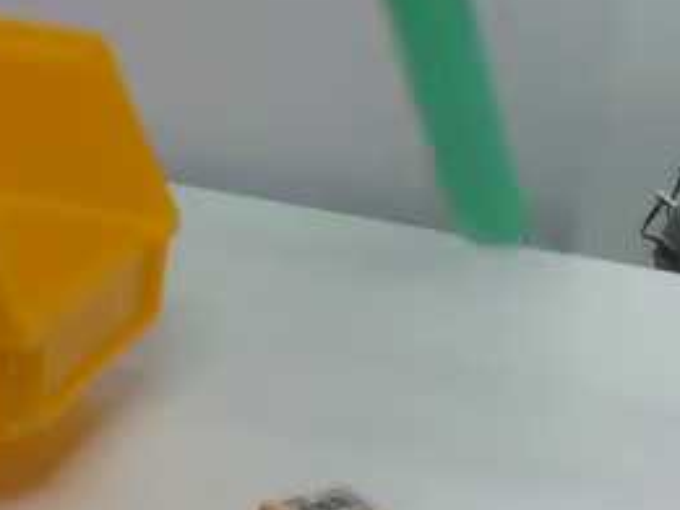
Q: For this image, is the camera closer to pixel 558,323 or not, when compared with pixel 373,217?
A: yes
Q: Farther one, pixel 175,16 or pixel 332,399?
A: pixel 175,16
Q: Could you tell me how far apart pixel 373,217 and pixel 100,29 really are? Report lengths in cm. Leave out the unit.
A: 18.3
